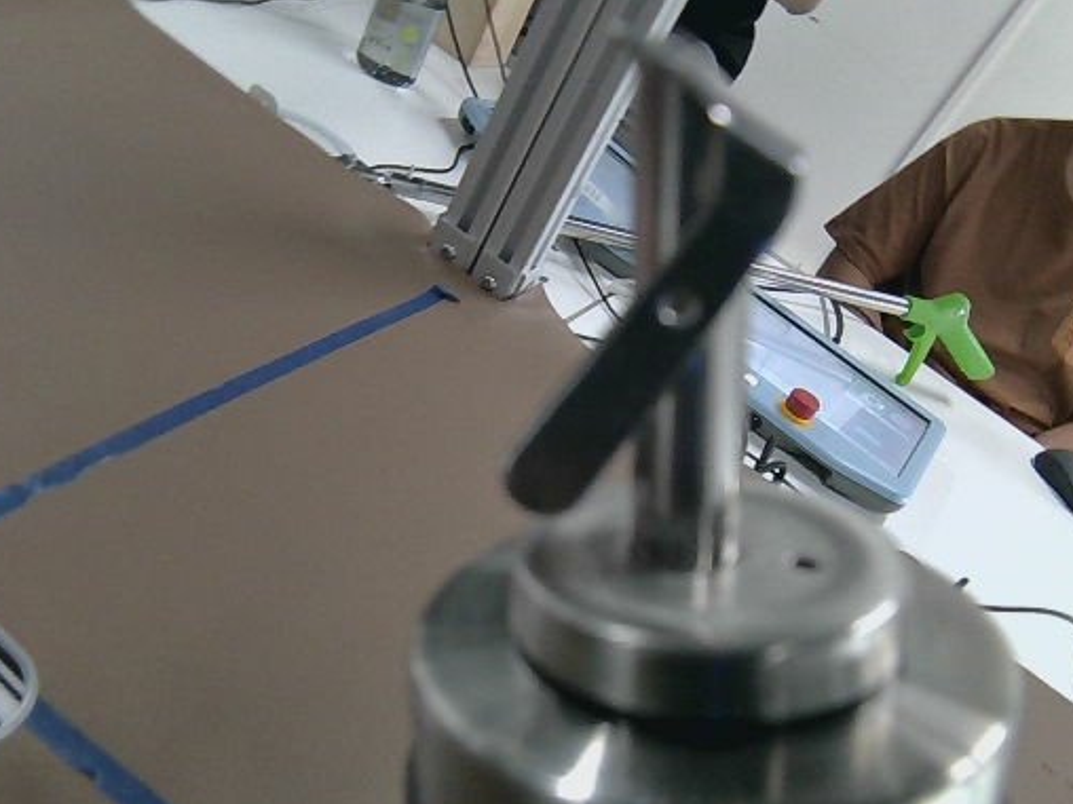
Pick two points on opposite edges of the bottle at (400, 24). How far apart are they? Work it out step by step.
True size ≈ 6.5 cm
Endpoints: (372, 14), (432, 36)
Size in the image = sqrt((432 - 372)^2 + (36 - 14)^2) = 64 px
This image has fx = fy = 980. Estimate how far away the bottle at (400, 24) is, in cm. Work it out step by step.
Depth = focal length * true size / size in the image = 980 * 6.5 / 64 = 99.5 cm
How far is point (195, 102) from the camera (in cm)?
60.6
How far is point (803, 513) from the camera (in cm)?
15.3
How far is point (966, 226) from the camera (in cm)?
142.3
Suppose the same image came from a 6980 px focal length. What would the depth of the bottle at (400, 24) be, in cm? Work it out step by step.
Depth = focal length * true size / size in the image = 6980 * 6.5 / 64 = 708.9 cm
